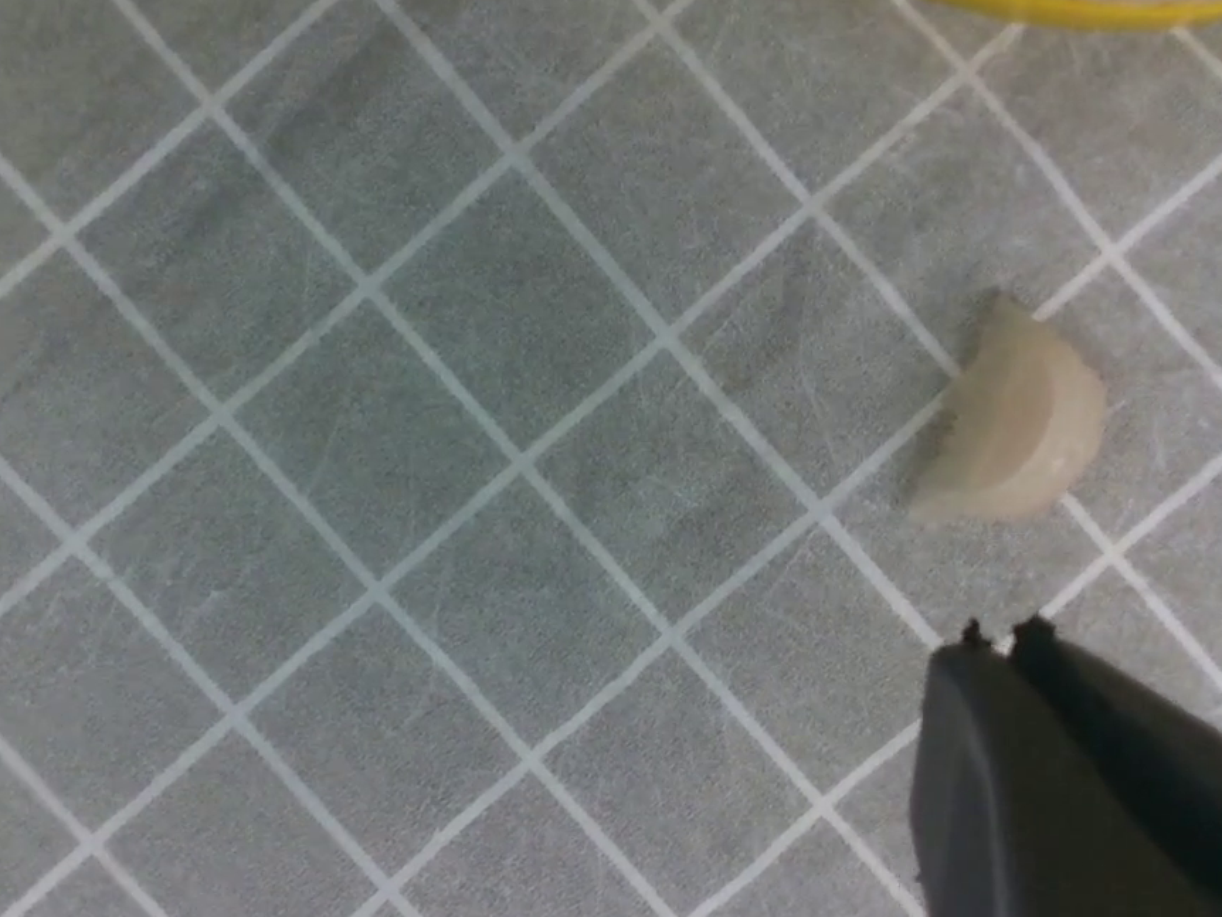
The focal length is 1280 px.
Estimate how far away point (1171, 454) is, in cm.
26.8
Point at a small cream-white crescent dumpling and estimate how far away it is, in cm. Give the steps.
Location: (1015, 414)
Endpoints: (978, 520), (1058, 333)
Size in pixels = sqrt((1058 - 978)**2 + (520 - 333)**2) = 203 px
Physical size ~ 4.0 cm
Depth = focal length * physical size / size in pixels = 1280 * 4.0 / 203 = 25.2 cm
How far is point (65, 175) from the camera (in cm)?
26.2
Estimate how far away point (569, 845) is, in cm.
27.0
